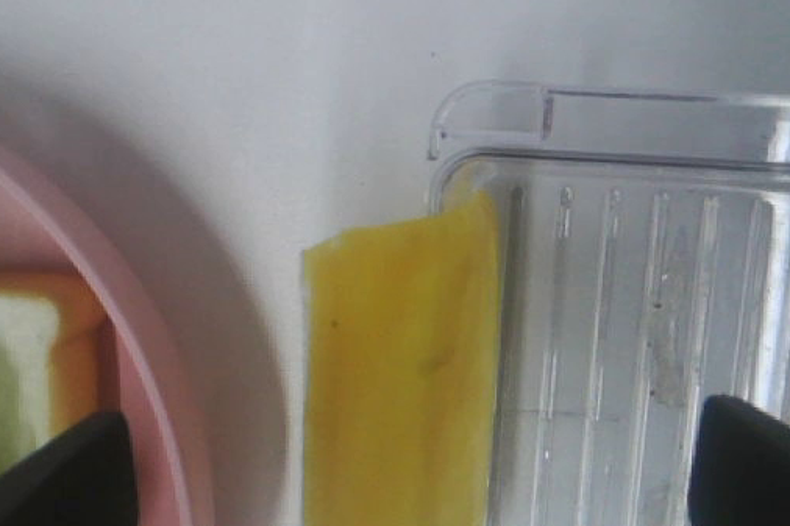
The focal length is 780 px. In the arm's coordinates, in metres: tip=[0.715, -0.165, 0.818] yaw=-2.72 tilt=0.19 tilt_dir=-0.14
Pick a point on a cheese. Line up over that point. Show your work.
Cheese: at (398, 430)
Going straight down, the gripper lands at: (415, 425)
Error right in the image: about -0.003 m
Error up in the image: about -0.001 m
Image right, in the arm's axes = (cos(yaw), sin(yaw)) = (cos(-2.72), sin(-2.72)) = (-0.912, -0.409)
Image up, in the arm's axes = (-sin(yaw), cos(yaw)) = (0.409, -0.912)
Move = error right * image right + error up * image up = -0.003 * (-0.912, -0.409) + (-0.001) * (0.409, -0.912) = (0.002, 0.002) m
Goal = tip + move = (0.715, -0.165) + (0.002, 0.002) = (0.717, -0.163) m
Length of the move = sqrt(0.002^2 + 0.002^2) = 0.003 m
Lined up before moving (within 0.02 m)? 0.003 < 0.02, so yes
